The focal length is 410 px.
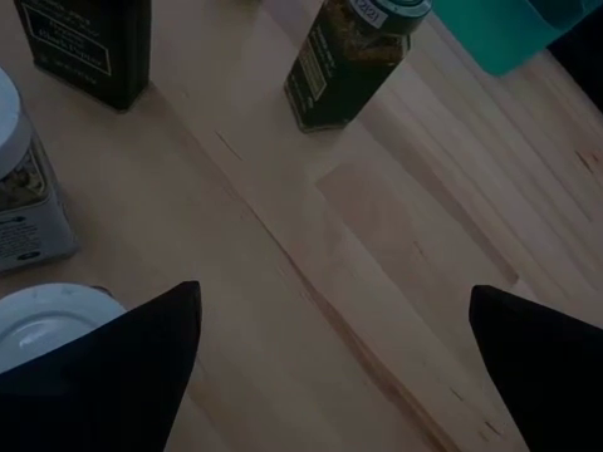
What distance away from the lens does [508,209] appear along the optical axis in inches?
13.01

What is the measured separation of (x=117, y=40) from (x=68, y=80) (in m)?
0.060

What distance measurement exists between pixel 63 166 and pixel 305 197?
141 mm

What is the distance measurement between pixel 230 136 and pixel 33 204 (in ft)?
0.459

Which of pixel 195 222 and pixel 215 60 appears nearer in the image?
pixel 195 222

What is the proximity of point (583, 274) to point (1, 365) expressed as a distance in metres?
0.389

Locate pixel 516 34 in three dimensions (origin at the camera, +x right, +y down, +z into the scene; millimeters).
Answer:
(184, -163, 345)

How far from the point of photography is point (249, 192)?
0.837 feet

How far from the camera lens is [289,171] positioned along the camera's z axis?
27.0 centimetres

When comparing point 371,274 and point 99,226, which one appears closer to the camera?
point 99,226

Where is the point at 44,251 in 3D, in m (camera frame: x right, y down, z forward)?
(-0.117, 0.012, 0.186)

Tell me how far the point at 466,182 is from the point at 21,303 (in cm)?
30.4

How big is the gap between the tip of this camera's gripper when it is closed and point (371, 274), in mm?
161

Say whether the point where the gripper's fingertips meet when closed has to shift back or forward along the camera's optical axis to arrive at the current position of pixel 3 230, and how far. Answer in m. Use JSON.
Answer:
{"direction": "forward", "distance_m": 0.040}

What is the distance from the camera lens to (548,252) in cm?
33.0

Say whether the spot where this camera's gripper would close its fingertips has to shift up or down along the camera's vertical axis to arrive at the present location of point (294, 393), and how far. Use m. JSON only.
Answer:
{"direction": "down", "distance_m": 0.073}

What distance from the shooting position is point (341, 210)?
0.900 feet

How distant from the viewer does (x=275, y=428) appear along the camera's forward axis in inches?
8.45

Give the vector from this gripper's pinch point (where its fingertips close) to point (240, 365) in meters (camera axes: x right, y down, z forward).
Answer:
(-0.044, 0.056, 0.110)

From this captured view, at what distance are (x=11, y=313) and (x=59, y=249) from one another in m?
0.099

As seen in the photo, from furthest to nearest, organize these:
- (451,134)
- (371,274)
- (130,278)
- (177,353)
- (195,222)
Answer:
(451,134), (371,274), (195,222), (130,278), (177,353)

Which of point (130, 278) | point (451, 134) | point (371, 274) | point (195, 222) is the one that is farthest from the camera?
point (451, 134)

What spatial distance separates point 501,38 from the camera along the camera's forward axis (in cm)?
35.4

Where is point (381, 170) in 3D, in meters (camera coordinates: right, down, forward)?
(0.058, -0.041, 0.297)

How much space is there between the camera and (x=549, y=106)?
400mm

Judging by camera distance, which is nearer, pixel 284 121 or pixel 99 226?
pixel 99 226

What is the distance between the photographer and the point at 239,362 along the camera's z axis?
0.220 metres
